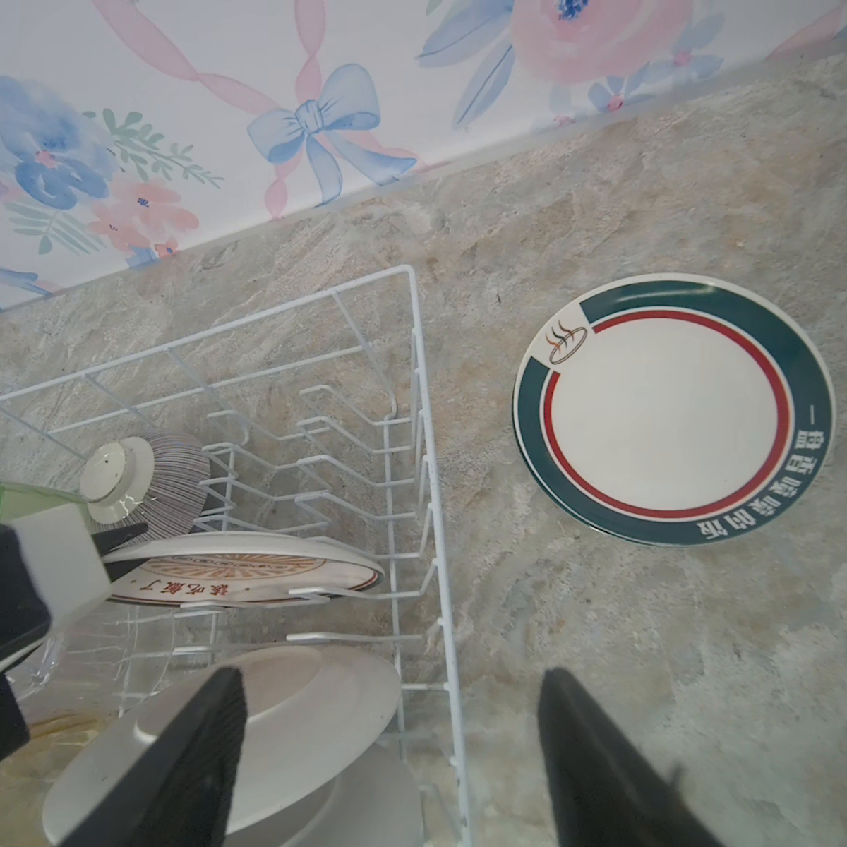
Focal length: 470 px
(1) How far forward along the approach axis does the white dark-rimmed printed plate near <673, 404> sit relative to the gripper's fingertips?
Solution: Approximately 231 millimeters.
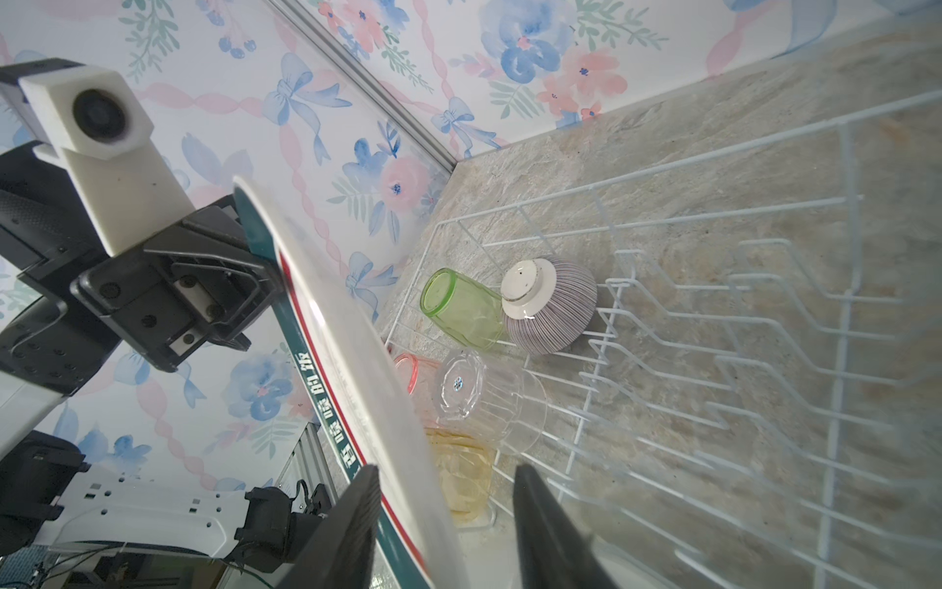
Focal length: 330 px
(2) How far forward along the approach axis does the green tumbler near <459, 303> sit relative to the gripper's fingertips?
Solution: Approximately 284 millimeters.
